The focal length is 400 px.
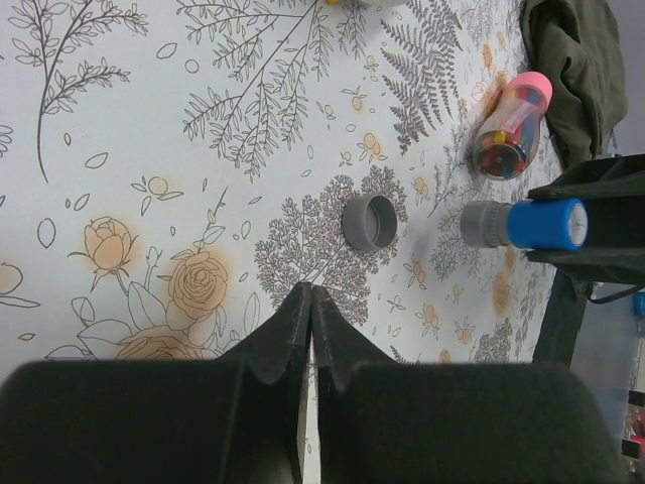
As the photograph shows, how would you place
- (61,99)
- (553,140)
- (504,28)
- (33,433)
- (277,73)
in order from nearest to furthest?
(33,433)
(61,99)
(277,73)
(504,28)
(553,140)

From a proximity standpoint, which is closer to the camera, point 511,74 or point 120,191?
point 120,191

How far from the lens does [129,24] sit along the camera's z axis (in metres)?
0.152

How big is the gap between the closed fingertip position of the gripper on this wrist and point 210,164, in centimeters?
7.4

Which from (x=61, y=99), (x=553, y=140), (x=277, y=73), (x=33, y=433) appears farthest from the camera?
(x=553, y=140)

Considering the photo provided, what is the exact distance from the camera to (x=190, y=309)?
166 millimetres

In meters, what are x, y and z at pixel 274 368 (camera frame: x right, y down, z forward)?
(-0.007, 0.023, 0.074)

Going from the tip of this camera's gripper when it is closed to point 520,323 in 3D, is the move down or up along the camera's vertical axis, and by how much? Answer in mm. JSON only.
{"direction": "down", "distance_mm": 62}

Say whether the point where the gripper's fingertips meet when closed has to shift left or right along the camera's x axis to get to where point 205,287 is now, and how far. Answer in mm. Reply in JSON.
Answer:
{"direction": "left", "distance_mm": 46}

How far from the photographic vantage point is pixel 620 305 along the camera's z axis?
29.58 inches

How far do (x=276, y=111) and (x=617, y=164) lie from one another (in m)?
0.200

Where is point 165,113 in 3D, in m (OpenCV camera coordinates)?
(-0.061, -0.054, 0.161)

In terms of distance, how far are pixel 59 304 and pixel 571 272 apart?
10.44 inches

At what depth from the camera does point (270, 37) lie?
0.198 m

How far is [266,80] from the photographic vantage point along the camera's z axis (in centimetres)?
19.6

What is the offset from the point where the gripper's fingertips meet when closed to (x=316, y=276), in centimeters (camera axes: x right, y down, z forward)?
(0.3, -0.1, 6.6)

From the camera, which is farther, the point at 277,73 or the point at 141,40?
the point at 277,73

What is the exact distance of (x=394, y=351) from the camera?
0.856ft

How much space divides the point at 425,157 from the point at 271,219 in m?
0.151

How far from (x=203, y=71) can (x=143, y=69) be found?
0.027m

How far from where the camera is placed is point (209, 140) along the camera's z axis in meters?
0.174

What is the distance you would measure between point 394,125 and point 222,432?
0.263 metres

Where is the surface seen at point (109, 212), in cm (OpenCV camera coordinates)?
(-7.6, -1.2, 14.6)

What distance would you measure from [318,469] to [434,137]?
0.240m

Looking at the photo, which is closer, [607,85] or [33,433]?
[33,433]

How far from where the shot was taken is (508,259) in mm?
391

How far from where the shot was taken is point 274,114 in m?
0.199
